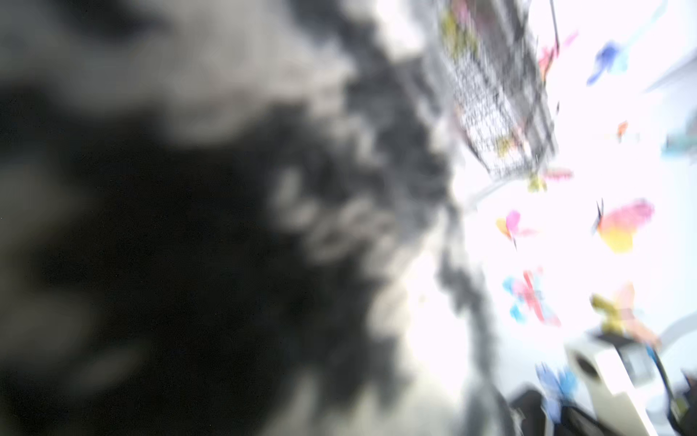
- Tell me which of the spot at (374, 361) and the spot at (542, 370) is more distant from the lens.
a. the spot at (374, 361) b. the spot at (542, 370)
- b
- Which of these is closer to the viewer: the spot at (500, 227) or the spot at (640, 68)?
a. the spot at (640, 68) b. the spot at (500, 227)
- a
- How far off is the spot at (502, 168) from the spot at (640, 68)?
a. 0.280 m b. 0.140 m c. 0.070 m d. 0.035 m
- a
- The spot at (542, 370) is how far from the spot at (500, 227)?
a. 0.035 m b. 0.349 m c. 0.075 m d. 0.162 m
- b
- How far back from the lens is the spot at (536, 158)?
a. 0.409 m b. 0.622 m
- b
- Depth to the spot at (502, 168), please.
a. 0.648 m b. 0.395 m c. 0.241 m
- a
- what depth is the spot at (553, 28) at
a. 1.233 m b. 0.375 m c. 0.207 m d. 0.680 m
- b
